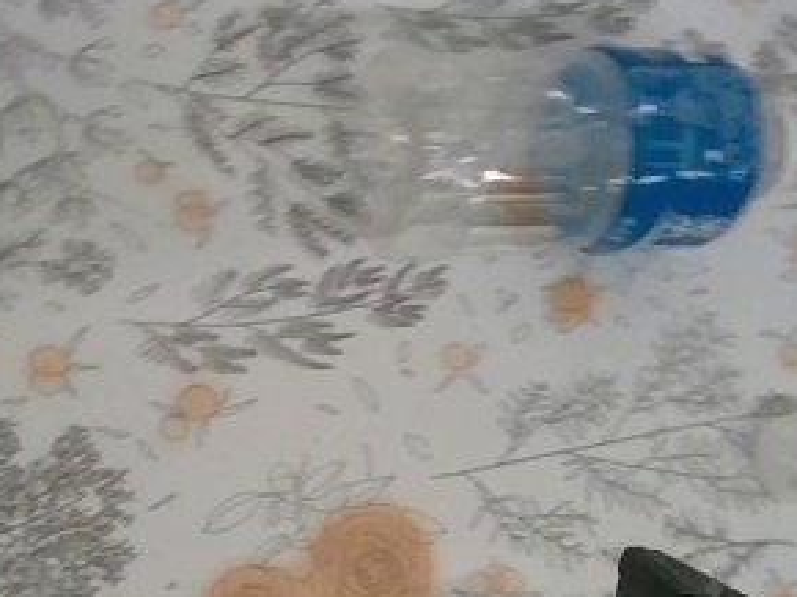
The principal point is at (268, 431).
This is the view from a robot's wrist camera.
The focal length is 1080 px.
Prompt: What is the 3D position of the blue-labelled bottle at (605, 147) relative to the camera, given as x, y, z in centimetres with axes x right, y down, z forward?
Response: 10.3, -8.7, 33.0

